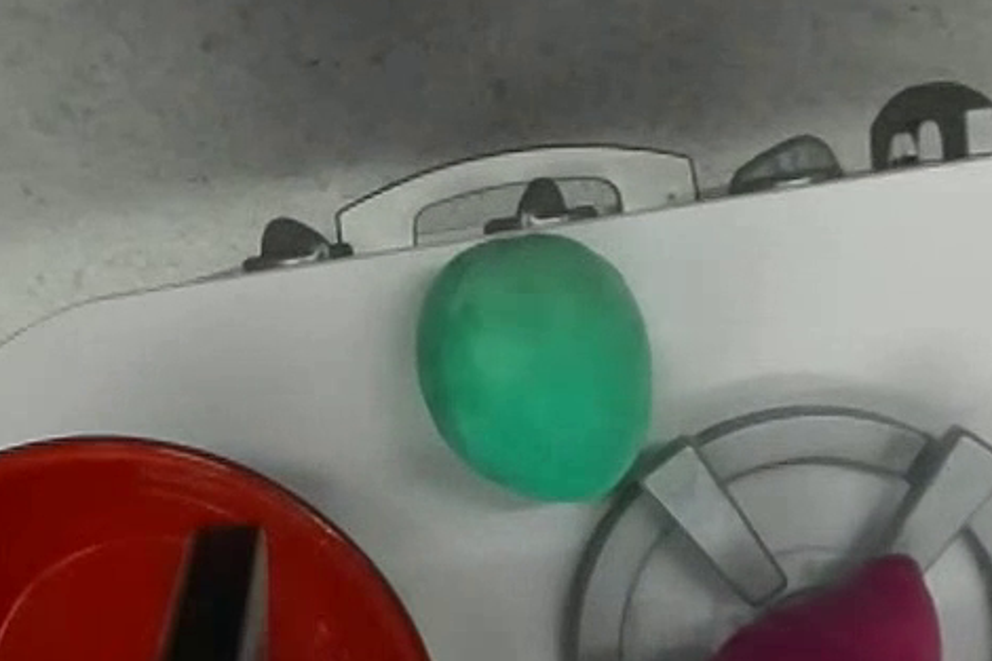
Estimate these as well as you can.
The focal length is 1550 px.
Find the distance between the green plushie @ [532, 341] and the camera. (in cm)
Roughly 41.5 cm from the viewpoint.
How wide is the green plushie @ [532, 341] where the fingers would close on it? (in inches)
Best guess: 2.5 in.
